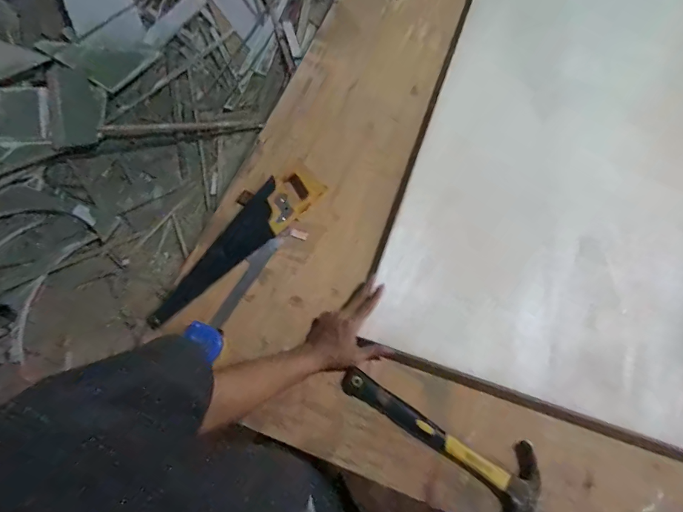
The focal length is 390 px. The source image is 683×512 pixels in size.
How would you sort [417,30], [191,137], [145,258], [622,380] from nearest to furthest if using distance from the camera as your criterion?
[622,380] < [417,30] < [145,258] < [191,137]

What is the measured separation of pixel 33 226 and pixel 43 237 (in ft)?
0.30

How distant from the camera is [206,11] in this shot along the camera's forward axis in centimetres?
206.6

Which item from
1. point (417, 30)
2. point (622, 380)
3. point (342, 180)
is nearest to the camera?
point (622, 380)

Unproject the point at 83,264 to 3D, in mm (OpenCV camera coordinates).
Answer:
(-1008, 35, 1585)

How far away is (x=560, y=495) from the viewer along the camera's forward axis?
0.58 metres

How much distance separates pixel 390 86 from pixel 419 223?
376mm

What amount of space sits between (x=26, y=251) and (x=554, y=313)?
178.5 cm

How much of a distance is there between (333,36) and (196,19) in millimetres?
1516

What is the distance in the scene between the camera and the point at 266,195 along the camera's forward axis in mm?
769

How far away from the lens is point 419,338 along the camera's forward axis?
2.111ft

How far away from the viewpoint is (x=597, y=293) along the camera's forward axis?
0.66 metres

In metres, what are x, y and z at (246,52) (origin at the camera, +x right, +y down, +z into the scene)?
(-0.475, -1.032, 2.023)

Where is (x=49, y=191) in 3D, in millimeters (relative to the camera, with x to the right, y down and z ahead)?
(-1215, -269, 1701)

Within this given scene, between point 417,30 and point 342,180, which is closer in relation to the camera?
point 342,180

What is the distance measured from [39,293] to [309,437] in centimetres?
141.3

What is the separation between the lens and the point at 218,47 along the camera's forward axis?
81.03 inches

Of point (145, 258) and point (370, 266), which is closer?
point (370, 266)

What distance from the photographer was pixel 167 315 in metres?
0.71

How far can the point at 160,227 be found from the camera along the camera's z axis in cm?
166.8

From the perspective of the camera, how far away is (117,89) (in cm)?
185.5

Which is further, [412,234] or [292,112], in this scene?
[292,112]

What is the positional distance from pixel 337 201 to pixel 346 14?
1.695 feet
